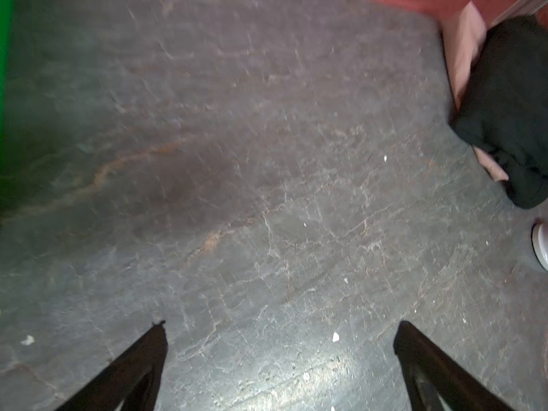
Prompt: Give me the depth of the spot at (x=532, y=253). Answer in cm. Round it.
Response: 42

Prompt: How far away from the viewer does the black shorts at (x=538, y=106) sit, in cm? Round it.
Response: 38

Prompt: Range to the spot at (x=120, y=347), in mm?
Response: 195

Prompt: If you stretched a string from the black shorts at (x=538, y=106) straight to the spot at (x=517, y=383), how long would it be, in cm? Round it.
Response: 42

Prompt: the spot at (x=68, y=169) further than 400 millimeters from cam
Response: No.

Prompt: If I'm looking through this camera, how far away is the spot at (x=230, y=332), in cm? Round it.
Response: 22

